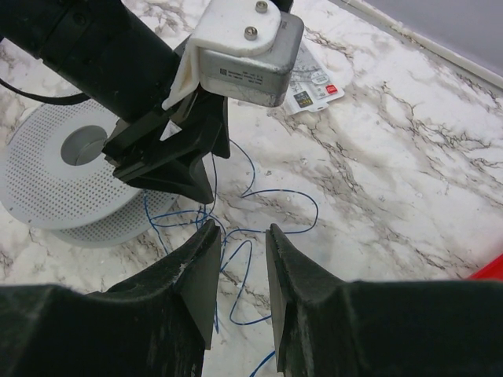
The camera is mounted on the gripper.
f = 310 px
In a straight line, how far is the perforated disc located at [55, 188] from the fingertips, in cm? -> 26.2 centimeters, roughly.
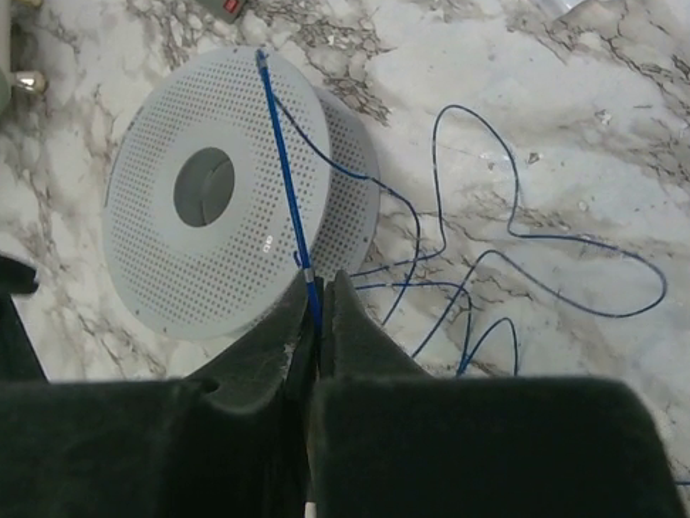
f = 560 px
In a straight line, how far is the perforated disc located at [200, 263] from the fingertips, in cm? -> 22.7 centimeters, roughly.
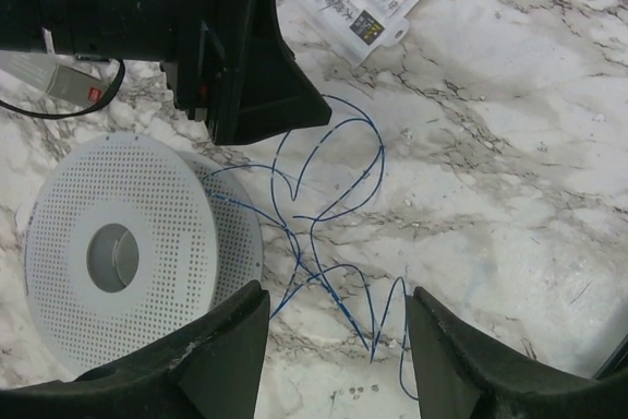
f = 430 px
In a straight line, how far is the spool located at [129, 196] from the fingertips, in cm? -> 25.3 centimeters, roughly.
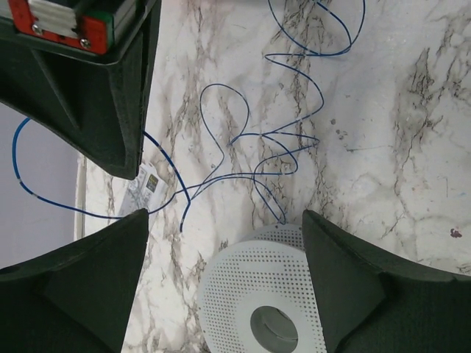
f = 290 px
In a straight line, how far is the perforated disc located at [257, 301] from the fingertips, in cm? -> 19.5 centimeters, roughly.
